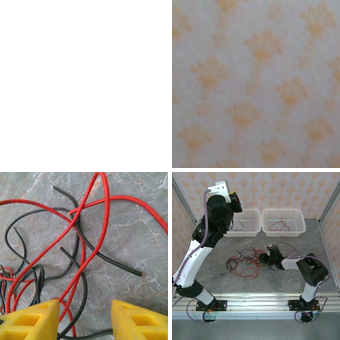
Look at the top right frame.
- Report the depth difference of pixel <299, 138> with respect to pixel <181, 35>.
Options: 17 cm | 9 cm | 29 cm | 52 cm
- 9 cm
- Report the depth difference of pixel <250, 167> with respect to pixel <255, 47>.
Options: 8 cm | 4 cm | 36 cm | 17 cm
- 8 cm
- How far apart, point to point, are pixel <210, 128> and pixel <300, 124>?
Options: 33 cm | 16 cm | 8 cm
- 16 cm
